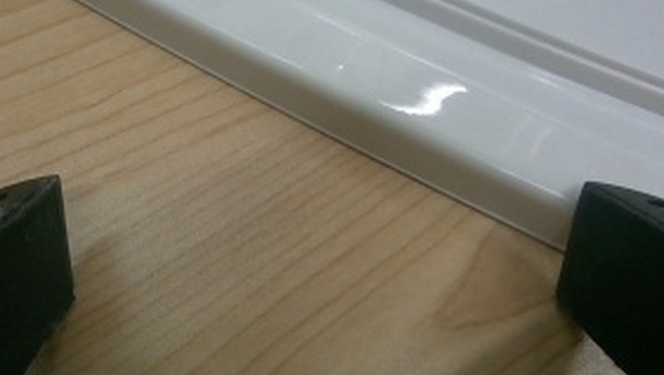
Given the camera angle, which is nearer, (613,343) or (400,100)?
(613,343)

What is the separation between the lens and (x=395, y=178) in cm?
11.3

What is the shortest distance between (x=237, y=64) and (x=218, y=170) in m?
0.025

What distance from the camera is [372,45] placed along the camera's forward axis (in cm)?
11.5

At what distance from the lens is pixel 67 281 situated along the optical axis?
8.3 cm

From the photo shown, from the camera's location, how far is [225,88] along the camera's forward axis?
11.8cm

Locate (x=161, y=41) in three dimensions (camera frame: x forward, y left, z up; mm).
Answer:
(119, 41, 35)

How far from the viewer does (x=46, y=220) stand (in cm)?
7.2

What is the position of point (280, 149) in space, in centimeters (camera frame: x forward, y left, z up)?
(11.3, 1.2, 0.8)

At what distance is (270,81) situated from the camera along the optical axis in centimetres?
11.3

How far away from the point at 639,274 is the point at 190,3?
10.1 cm

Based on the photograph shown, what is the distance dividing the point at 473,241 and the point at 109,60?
3.61 inches

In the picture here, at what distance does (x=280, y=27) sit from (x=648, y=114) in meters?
0.075

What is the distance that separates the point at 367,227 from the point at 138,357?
0.168 feet

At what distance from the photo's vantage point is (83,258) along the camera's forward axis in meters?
0.097

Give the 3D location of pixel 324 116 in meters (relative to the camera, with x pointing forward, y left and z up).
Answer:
(0.113, 0.002, 0.016)

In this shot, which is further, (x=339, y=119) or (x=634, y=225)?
(x=339, y=119)

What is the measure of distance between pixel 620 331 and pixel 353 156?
57 millimetres

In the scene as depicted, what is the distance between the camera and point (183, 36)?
0.380ft

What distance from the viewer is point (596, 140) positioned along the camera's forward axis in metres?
0.098

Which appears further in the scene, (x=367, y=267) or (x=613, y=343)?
(x=367, y=267)
